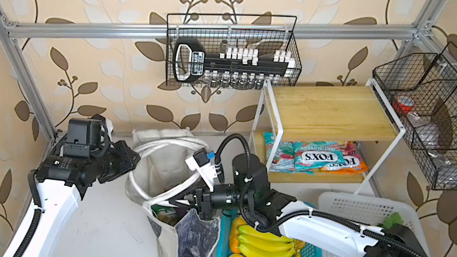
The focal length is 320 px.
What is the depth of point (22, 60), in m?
1.013
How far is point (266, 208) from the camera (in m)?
0.653
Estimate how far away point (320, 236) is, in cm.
55.1
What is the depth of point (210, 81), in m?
0.897
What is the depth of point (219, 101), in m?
1.140
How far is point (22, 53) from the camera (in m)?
1.010
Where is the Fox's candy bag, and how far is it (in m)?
(309, 157), 0.885 m
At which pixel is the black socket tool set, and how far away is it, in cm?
(226, 66), 86.7 cm
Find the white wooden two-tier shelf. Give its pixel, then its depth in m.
(323, 113), 0.811 m
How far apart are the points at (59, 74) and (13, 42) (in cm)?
15.9
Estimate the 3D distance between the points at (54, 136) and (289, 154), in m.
0.882
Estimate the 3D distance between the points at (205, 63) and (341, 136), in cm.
38.5
